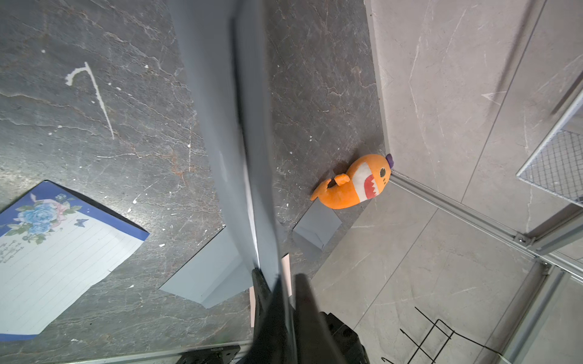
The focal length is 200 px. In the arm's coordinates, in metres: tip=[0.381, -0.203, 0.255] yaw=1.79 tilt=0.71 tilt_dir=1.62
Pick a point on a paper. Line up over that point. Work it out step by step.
Paper: at (65, 243)
Spot straight below the gripper: (163, 131)
Gap right in the image ~ -0.129 m
Gap up in the image ~ -0.093 m
Image right, in the arm's axes = (cos(yaw), sin(yaw)) = (cos(1.79), sin(1.79)) = (-0.217, 0.976)
Image up, in the arm's axes = (-sin(yaw), cos(yaw)) = (-0.976, -0.217)
Move = gap right * image right + gap up * image up = -0.129 * (-0.217, 0.976) + (-0.093) * (-0.976, -0.217) = (0.119, -0.106) m
Target = tip + move = (0.381, -0.203) + (0.119, -0.106) = (0.500, -0.309) m
Distance to move = sqrt(0.119**2 + (-0.106)**2) = 0.159 m
Lined up to begin with (within 0.02 m)? 0.159 >= 0.02, so no
